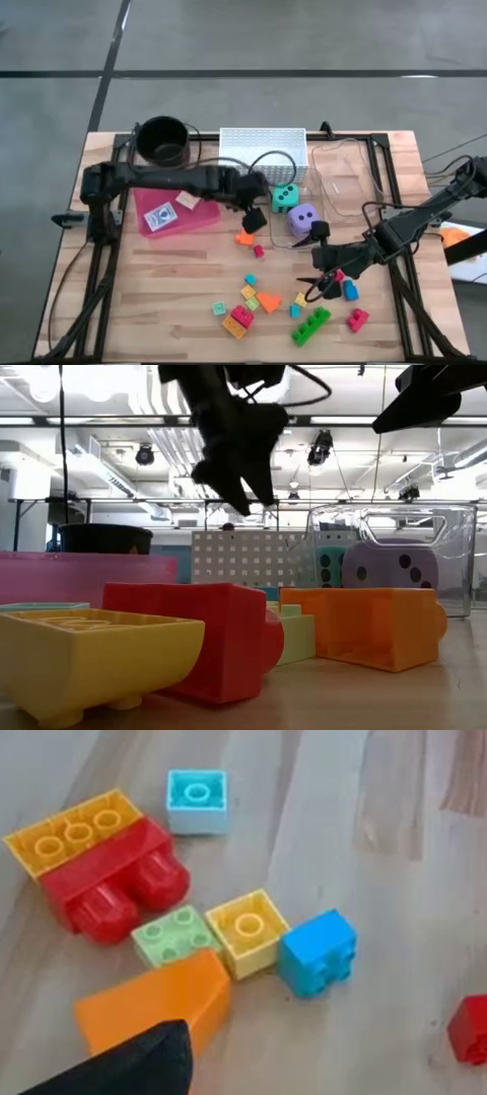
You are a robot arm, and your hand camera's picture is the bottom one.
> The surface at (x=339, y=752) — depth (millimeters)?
410
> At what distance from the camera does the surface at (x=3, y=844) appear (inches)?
14.1
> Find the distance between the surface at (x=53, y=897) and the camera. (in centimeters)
30.4
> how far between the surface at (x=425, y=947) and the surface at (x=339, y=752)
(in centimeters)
16.2
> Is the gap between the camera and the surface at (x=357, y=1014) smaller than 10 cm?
nope
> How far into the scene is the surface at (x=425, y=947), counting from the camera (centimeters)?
31.4
